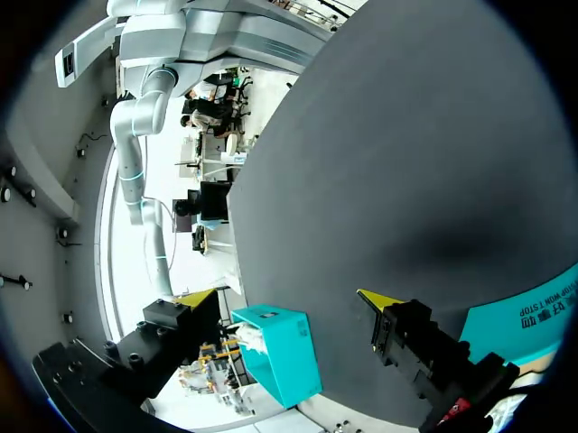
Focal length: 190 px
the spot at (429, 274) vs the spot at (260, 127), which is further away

the spot at (260, 127)

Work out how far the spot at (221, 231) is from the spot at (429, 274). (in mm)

approximately 3184 millimetres

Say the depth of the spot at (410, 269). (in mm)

approximately 249 millimetres

